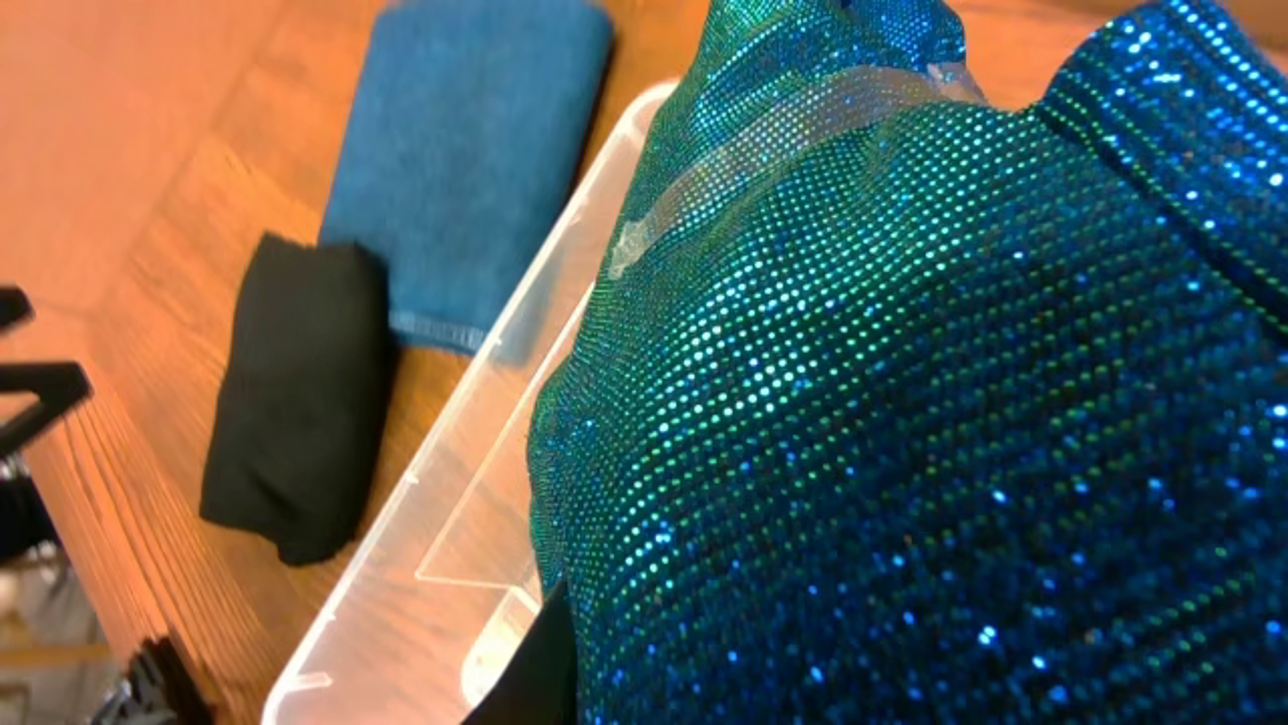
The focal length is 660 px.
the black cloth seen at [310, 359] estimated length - 0.228 metres
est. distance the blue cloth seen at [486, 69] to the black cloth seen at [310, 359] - 0.252 metres
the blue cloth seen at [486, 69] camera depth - 0.490 metres
